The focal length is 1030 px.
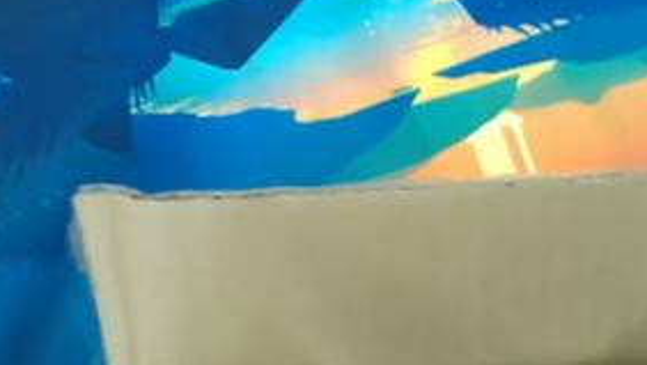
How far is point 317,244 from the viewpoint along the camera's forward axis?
0.21m

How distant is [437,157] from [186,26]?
0.354ft

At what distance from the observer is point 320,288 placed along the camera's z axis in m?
0.21

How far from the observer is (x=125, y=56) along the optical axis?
1.312ft

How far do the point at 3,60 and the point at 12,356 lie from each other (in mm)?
113

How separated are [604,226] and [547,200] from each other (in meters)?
0.01

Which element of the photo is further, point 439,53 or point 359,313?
point 439,53

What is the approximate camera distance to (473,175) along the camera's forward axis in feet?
1.31

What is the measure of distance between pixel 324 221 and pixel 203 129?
201 mm

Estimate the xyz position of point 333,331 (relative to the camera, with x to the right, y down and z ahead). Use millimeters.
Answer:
(2, 31, 211)

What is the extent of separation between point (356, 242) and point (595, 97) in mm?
222

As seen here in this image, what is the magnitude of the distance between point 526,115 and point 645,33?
55mm

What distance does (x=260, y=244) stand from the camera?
0.21m

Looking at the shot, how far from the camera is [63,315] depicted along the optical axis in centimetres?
39.3

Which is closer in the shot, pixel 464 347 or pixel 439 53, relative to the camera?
pixel 464 347

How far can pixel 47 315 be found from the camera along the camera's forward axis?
0.39 metres

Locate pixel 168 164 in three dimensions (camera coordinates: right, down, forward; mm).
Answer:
(-59, -7, 397)

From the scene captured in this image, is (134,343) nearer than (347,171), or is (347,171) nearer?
(134,343)

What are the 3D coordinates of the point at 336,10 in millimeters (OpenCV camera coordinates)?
(5, -66, 402)

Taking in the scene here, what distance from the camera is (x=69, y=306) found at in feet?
1.29

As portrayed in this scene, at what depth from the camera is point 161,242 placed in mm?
205
